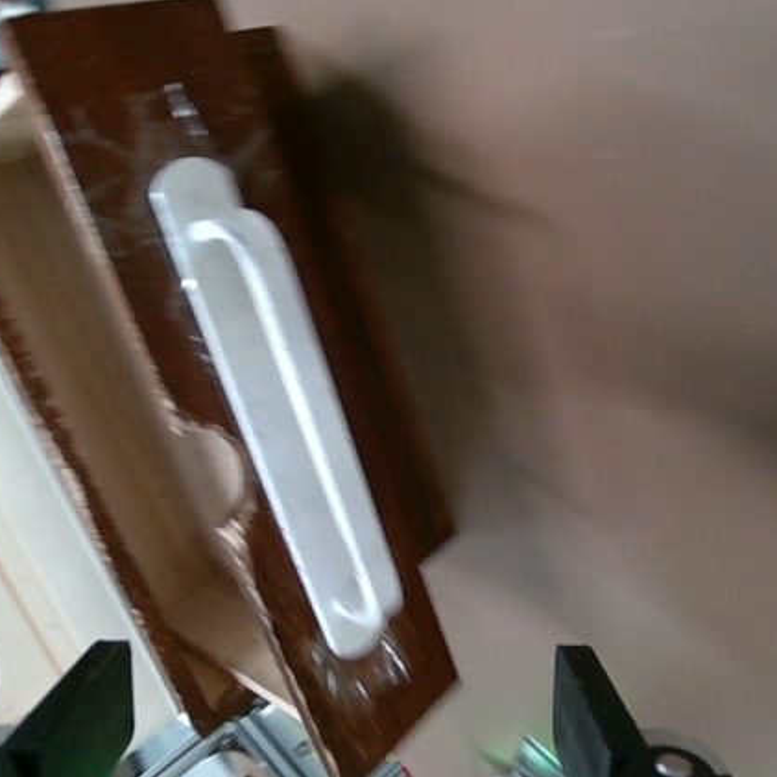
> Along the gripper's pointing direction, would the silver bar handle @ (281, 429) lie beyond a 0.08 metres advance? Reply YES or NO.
YES
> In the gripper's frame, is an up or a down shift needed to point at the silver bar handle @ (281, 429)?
up
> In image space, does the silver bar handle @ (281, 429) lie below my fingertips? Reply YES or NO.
NO
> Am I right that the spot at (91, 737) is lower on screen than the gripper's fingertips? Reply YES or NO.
YES
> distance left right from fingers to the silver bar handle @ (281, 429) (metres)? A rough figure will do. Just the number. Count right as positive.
-0.03
